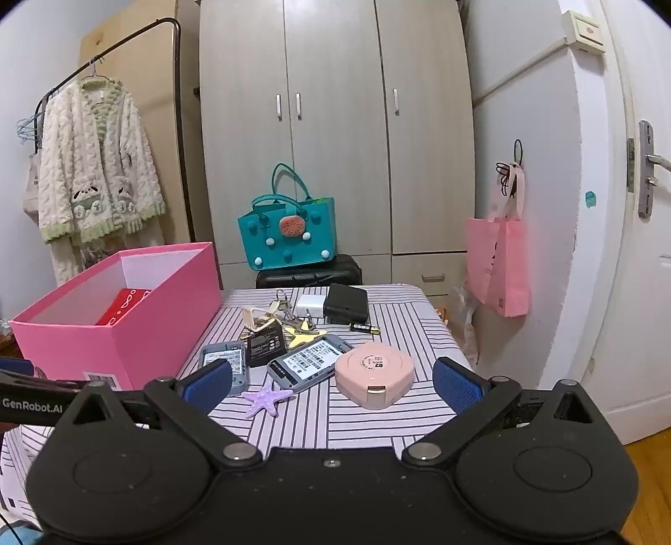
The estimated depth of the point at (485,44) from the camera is 772 millimetres.
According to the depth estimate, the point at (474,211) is 1153 millimetres from the camera.
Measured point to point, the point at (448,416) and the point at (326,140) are 1051 millimetres apart.
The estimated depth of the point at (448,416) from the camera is 269 millimetres.
